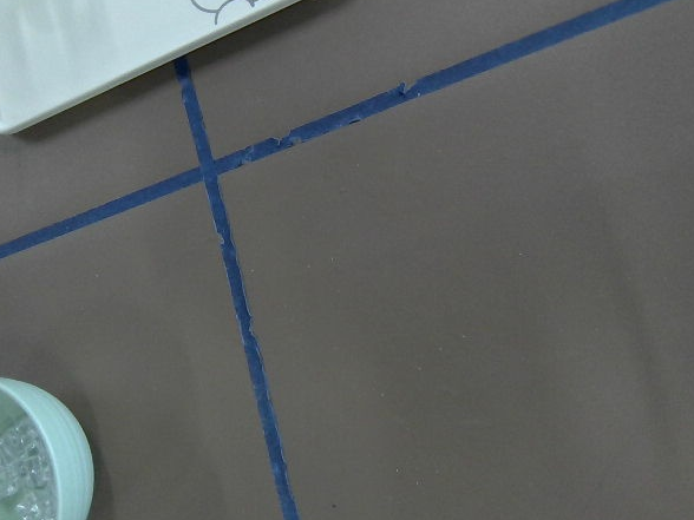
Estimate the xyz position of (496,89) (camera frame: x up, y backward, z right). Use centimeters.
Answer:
(9.3, -29.8, 8.1)

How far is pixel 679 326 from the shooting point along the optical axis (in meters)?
0.268

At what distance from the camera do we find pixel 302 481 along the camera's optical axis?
0.318m

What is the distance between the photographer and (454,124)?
11.94 inches

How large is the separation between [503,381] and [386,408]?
66mm

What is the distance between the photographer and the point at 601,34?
0.284 m

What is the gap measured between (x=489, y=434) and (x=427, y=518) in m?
0.058

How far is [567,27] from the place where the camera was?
0.948ft

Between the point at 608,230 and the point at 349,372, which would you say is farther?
the point at 349,372

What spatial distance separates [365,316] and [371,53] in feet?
0.504

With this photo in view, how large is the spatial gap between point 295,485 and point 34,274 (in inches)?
9.24

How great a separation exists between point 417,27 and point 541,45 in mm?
69

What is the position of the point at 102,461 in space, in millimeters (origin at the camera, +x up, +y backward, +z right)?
(-133, -358, -161)

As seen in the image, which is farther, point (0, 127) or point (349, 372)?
point (0, 127)

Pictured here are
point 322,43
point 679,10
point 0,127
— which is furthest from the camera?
point 0,127

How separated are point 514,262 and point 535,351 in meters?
0.048

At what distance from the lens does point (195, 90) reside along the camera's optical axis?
13.86 inches

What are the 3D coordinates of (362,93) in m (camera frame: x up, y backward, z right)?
(0.098, -0.319, 0.009)

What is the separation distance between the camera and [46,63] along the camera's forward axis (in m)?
0.386

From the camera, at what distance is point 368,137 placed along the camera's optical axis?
1.040 feet

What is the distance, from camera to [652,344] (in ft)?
0.887

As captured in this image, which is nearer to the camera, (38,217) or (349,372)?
(349,372)

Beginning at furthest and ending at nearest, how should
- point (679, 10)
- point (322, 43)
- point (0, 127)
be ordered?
point (0, 127) → point (322, 43) → point (679, 10)
